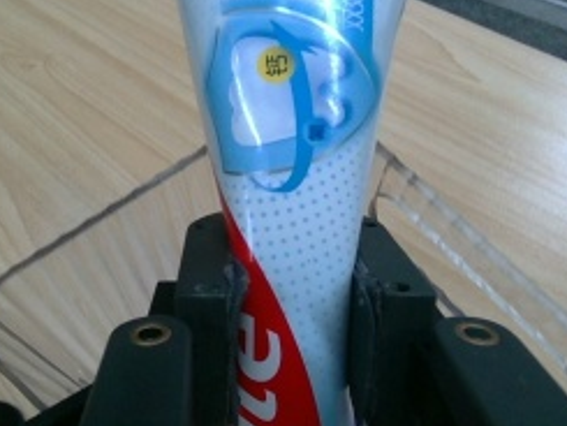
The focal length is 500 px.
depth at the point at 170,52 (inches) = 12.0
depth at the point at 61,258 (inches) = 8.7
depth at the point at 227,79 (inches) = 3.0
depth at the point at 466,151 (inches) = 10.5
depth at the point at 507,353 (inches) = 2.7
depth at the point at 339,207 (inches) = 3.2
